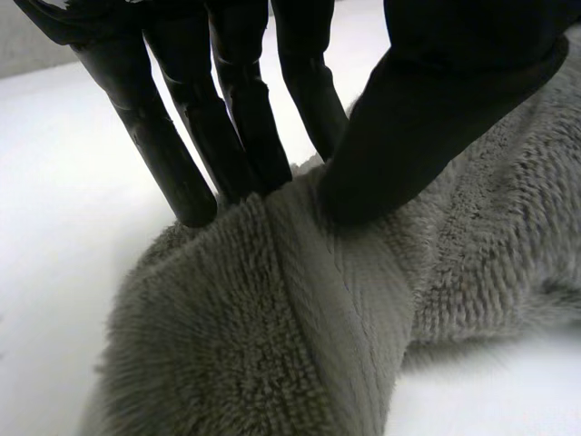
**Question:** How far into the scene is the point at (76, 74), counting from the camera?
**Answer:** approximately 20.9 inches

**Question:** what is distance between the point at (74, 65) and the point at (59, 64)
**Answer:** approximately 2.0 inches

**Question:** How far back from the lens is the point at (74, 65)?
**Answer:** approximately 21.9 inches

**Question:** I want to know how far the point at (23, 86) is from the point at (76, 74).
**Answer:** approximately 2.9 inches

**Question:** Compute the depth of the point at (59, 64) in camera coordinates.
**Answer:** approximately 22.9 inches

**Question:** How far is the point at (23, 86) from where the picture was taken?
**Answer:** approximately 20.1 inches

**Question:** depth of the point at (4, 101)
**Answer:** approximately 18.7 inches

